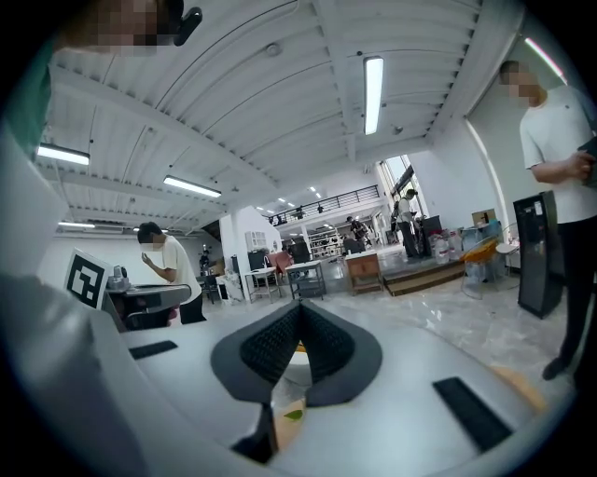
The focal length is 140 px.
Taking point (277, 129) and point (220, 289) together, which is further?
point (220, 289)

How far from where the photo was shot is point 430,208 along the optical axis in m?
3.214

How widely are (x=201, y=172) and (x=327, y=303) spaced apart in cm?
357.7

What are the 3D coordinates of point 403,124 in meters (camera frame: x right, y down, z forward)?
(2.012, -2.126, 2.024)

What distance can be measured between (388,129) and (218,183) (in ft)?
12.808

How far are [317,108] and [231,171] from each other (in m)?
2.064

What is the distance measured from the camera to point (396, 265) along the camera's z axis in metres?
2.980

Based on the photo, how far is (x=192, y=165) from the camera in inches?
81.74

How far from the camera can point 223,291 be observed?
11.554 ft

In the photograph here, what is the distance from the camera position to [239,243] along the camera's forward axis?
394.9 centimetres

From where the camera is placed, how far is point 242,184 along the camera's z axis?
329.7 centimetres

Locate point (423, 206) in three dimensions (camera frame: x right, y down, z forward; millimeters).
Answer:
(4349, -892, 4113)

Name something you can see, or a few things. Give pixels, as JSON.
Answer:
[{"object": "leaf", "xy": [293, 414]}]

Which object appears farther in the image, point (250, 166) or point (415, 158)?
point (415, 158)

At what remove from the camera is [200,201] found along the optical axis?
3.364 metres

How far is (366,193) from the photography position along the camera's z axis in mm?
6144

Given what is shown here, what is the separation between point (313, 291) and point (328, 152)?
3170 mm

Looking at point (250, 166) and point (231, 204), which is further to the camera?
point (231, 204)
